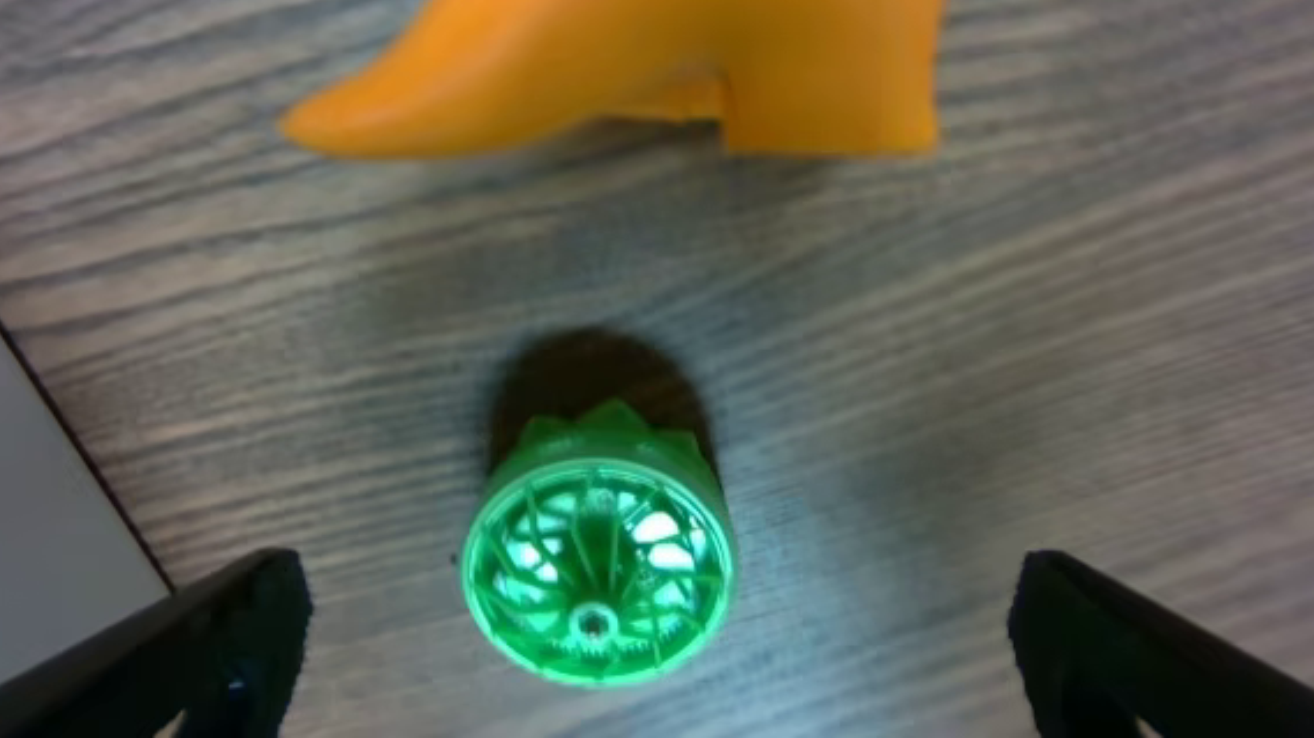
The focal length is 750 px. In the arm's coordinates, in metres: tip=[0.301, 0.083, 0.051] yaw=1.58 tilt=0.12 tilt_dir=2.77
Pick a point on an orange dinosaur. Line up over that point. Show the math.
Orange dinosaur: at (743, 17)
Where the gripper would land: (638, 439)
Error right in the image ≈ 0.010 m
Error up in the image ≈ 0.068 m
Image right, in the arm's axes = (cos(yaw), sin(yaw)) = (cos(1.58), sin(1.58)) = (-0.009, 1.000)
Image up, in the arm's axes = (-sin(yaw), cos(yaw)) = (-1.000, -0.009)
Move = error right × image right + error up × image up = 0.010 × (-0.009, 1.000) + 0.068 × (-1.000, -0.009) = (-0.068, 0.009) m
New position = tip + move = (0.301, 0.083) + (-0.068, 0.009) = (0.233, 0.092) m
Distance to move = √((-0.068)² + 0.009²) = 0.069 m
Lined up before the move (within 0.02 m)? 0.069 ≥ 0.02, so no
